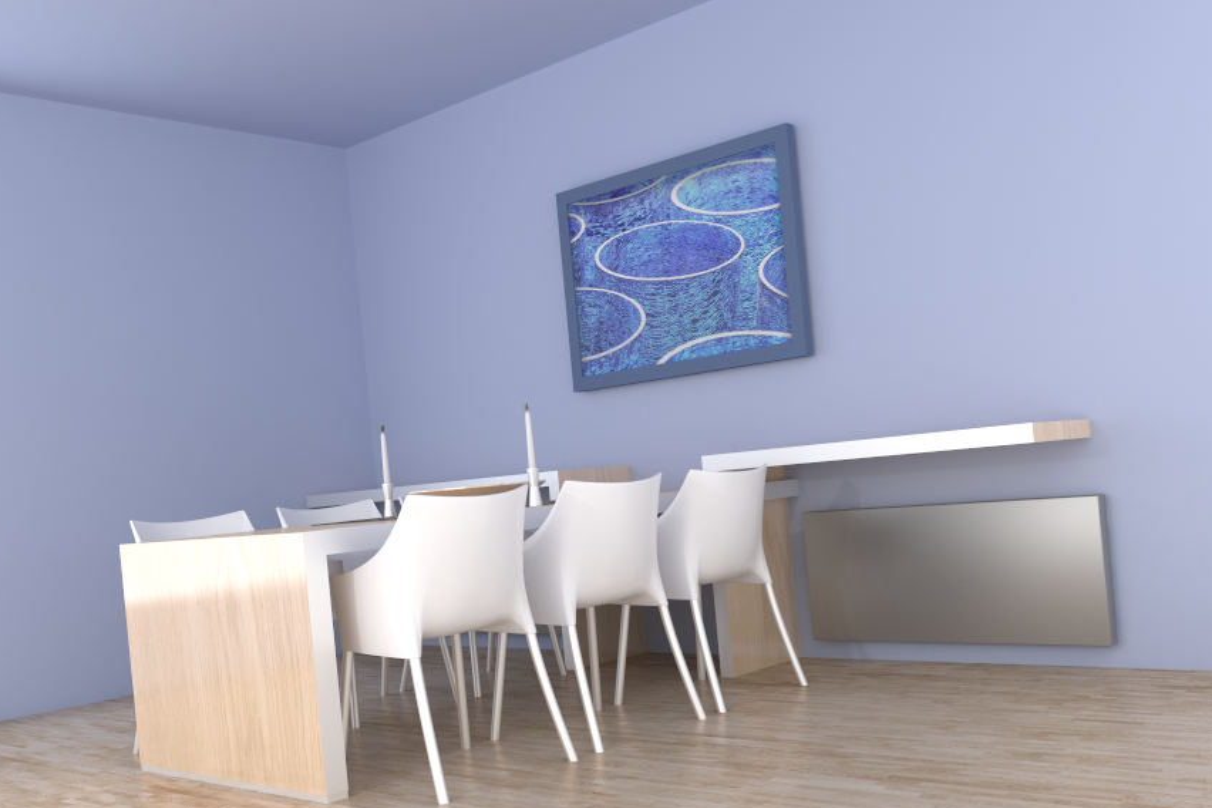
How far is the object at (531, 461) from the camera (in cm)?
410.0
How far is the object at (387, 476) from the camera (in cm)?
461.2
